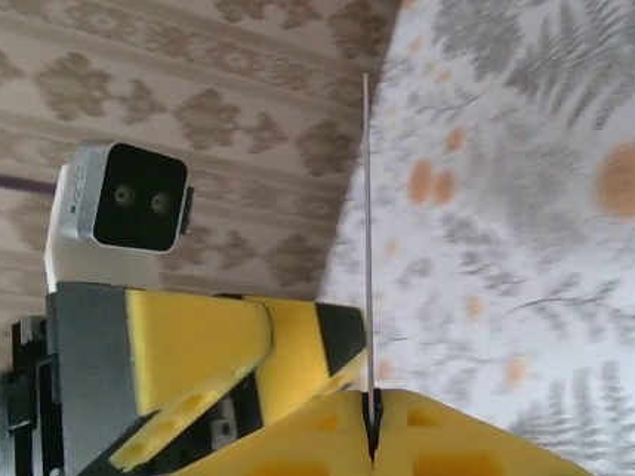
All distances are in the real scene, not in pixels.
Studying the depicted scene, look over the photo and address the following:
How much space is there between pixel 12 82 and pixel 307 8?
303 millimetres

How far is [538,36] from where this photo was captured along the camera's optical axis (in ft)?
1.20

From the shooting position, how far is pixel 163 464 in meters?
0.21

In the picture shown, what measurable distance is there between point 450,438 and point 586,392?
0.834 ft

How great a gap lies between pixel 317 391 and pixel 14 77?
0.50 m

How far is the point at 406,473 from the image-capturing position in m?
0.07

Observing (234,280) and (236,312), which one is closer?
(236,312)

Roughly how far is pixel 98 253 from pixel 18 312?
466 mm

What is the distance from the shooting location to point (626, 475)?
263mm

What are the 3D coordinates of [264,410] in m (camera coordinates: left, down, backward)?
(0.020, 0.067, -0.233)

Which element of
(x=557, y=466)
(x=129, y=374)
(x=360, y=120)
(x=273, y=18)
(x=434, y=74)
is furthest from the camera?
(x=360, y=120)

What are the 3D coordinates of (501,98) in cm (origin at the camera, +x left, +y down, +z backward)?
(-13.0, -9.9, -39.6)

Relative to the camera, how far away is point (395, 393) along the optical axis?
89 millimetres

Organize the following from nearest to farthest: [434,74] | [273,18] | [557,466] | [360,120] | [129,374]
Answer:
[557,466] → [129,374] → [434,74] → [273,18] → [360,120]

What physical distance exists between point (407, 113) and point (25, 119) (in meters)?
0.37

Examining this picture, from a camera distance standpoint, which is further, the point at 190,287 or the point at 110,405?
the point at 190,287

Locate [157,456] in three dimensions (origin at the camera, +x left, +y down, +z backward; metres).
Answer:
(0.054, 0.074, -0.207)

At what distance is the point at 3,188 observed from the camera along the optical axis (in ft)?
1.95

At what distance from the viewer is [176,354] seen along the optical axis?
16.3 centimetres

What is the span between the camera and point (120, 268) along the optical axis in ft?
0.78

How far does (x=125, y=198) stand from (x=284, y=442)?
0.595ft

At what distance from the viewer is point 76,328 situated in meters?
0.18

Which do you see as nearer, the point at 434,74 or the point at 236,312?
the point at 236,312
